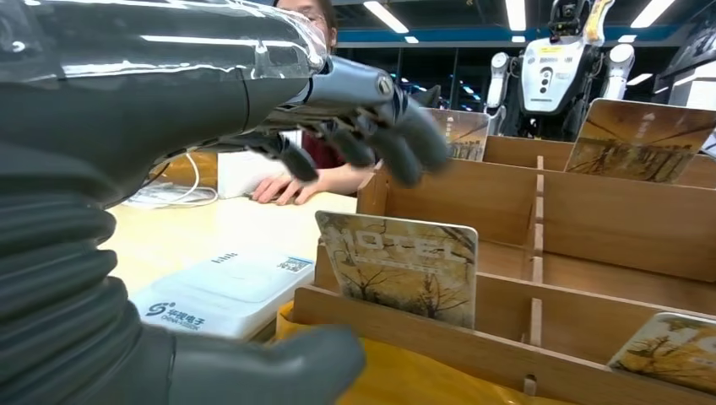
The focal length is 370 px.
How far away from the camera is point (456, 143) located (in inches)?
9.35

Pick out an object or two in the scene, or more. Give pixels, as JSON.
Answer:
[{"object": "upright room key card", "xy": [398, 266]}]

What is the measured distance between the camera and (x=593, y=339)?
125mm
